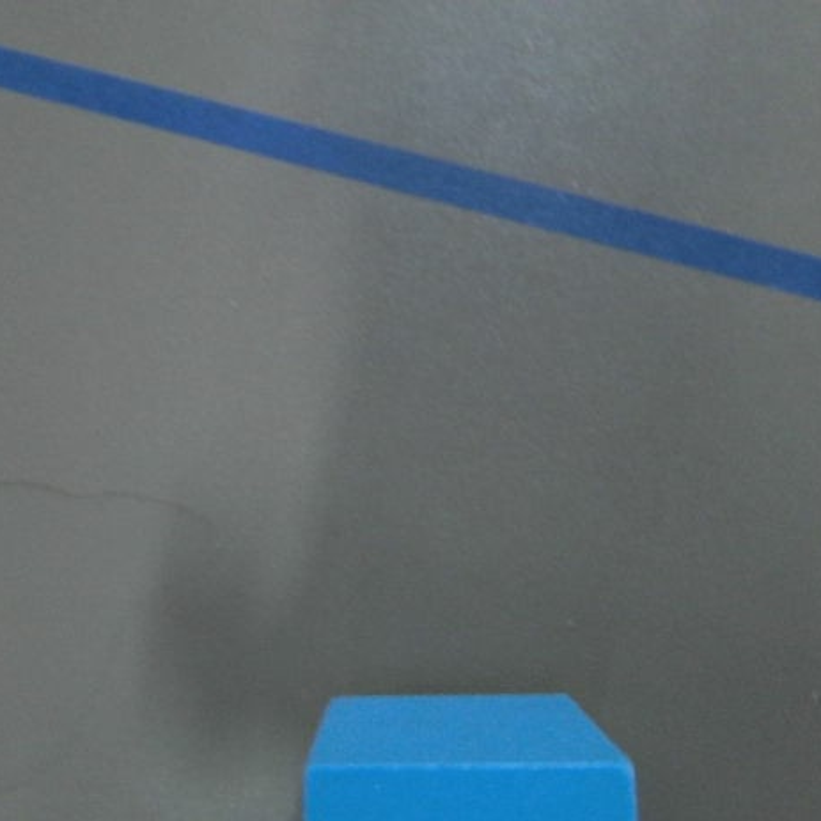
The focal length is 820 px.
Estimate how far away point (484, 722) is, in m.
0.146
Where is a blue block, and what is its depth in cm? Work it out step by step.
Position in the image: (479, 772)
Edge pixels: (305, 773), (633, 773)
Size in the image = 633 - 305 = 328 px
Physical size ≈ 5.0 cm
Depth = focal length * physical size / size in the image = 820 * 5.0 / 328 = 12.5 cm
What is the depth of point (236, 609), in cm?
18.3
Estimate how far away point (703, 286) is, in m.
0.191
